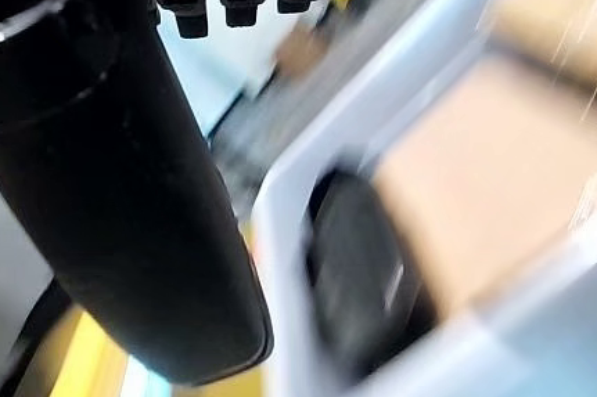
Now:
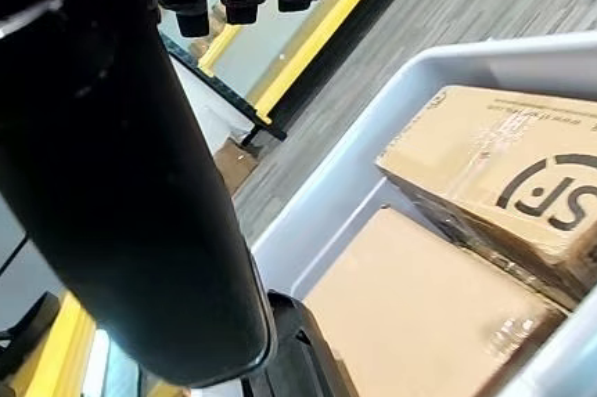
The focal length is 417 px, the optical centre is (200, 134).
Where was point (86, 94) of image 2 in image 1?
on the gripper
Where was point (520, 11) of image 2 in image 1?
out of view
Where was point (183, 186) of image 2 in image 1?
on the gripper
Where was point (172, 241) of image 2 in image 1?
on the gripper
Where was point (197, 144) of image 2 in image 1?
on the gripper
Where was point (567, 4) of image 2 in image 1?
out of view
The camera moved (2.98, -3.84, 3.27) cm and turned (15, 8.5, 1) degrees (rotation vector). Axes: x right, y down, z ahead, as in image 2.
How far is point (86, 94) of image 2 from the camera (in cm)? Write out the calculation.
In image 1: it moves with the camera, so can't triangulate
Estimated depth ≈ 5.4 cm
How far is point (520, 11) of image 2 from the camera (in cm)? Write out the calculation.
In image 1: out of view, so can't triangulate
Estimated depth ≈ 118.4 cm
